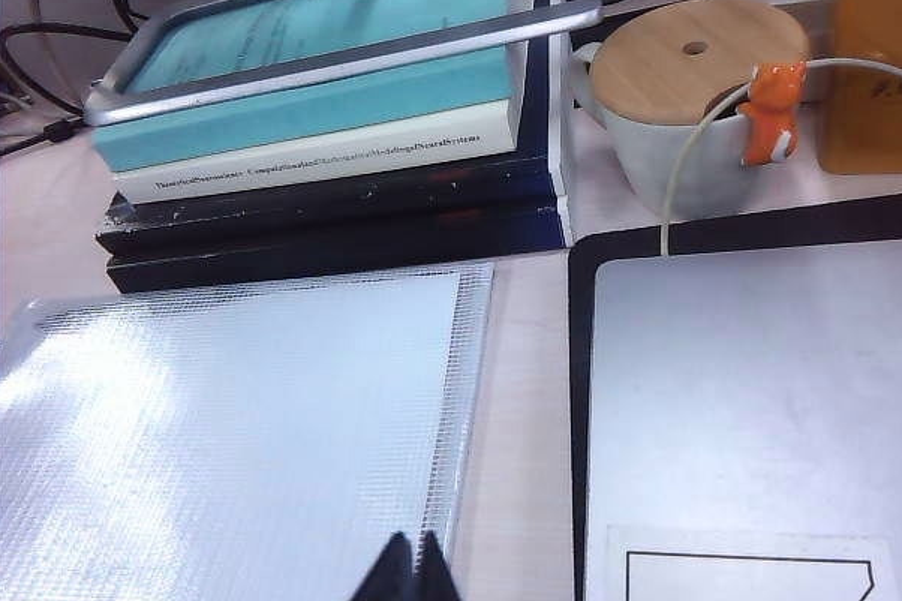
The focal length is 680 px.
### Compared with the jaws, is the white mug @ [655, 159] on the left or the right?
Right.

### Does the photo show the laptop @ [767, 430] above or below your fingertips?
Above.

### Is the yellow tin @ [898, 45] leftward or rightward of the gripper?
Right.

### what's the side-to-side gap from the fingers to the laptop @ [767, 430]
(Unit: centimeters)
Right 11.2 centimeters.

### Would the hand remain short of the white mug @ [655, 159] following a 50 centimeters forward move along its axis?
No.

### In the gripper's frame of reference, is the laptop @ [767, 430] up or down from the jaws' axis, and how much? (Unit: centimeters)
Down 10.1 centimeters.

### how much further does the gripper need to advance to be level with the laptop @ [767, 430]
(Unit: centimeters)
12.8 centimeters.

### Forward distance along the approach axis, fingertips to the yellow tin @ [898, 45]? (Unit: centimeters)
25.9 centimeters.

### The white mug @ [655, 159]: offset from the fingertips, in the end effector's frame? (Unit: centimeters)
Right 8.9 centimeters, then down 4.6 centimeters, then forward 25.9 centimeters.

